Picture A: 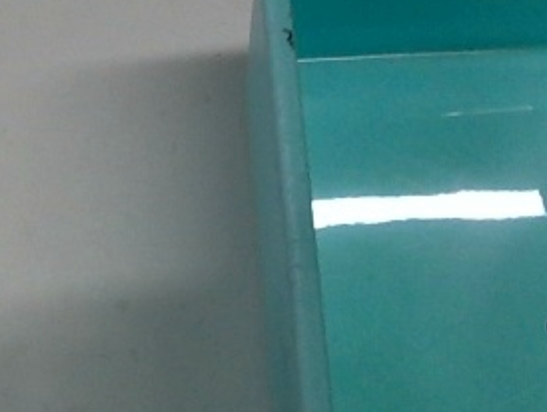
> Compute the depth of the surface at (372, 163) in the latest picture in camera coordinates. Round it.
Maybe 0.21 m.
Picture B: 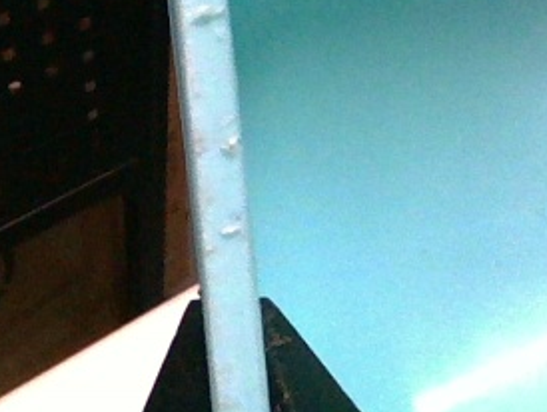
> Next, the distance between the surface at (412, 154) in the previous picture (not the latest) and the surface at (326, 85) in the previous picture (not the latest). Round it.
0.03 m
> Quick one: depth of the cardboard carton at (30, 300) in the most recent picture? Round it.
Around 0.98 m.
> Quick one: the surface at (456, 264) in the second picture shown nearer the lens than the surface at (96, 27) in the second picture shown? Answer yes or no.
Yes.
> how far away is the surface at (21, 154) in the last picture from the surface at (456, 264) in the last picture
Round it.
0.60 m or so.
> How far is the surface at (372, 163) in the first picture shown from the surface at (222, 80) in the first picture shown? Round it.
I'd say 0.04 m.
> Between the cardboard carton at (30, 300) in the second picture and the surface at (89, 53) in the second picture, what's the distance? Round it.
0.40 m
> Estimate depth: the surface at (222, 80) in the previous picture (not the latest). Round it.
Roughly 0.21 m from the viewpoint.
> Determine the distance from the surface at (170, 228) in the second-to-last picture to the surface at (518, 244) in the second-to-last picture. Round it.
Just about 0.09 m.
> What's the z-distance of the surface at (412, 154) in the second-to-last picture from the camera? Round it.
It's roughly 0.21 m from the lens.
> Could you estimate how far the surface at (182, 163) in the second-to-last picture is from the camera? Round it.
About 0.21 m from the camera.
